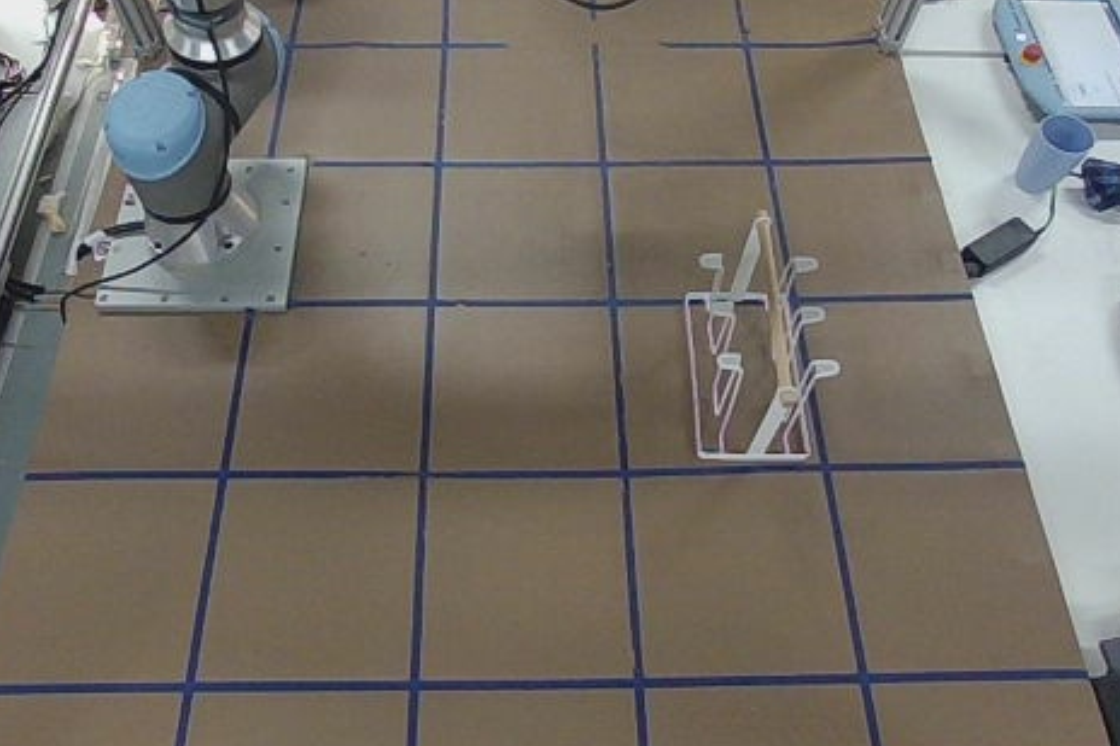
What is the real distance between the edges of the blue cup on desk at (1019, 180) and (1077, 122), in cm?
11.3
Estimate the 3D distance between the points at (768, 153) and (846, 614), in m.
0.664
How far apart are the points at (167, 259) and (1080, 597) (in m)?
1.211
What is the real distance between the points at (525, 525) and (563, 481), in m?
0.070
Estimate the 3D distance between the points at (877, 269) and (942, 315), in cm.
10.2
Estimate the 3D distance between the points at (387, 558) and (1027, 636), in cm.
70.4
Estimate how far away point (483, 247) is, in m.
1.228
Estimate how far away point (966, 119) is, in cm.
144.3
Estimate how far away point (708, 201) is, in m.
1.265
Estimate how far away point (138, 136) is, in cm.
101.9
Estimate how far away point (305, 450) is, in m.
1.084
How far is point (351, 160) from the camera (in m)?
1.306
